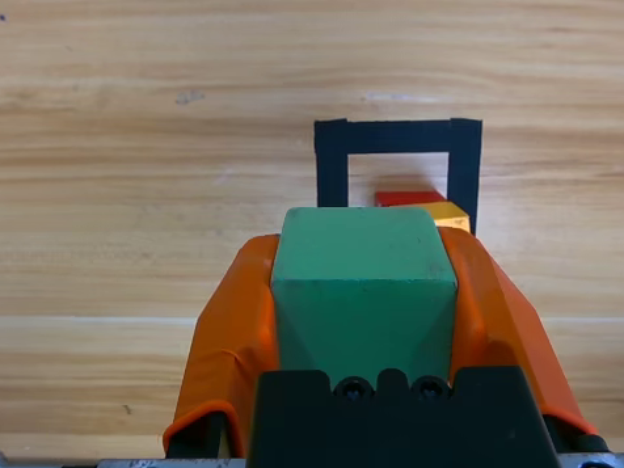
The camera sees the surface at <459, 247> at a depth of 4.9 inches.
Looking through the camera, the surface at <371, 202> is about 12.9 inches away.
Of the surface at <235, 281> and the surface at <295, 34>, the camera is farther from the surface at <295, 34>.
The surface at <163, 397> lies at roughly 14.5 inches from the camera.
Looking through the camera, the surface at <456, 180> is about 12.6 inches away.
